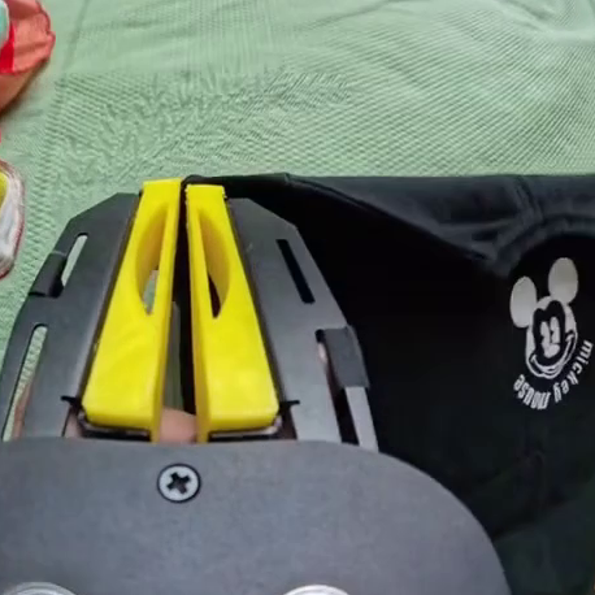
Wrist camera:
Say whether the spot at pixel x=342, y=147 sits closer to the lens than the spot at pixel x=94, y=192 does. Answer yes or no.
No
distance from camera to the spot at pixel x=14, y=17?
About 301 mm.
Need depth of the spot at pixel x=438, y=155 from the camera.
Roughly 413 mm from the viewpoint.
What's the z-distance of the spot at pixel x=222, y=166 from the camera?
Roughly 346 mm from the viewpoint.
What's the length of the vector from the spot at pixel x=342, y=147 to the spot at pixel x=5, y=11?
421 mm
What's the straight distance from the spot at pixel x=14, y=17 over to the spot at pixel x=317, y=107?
Around 465 mm, point to point.
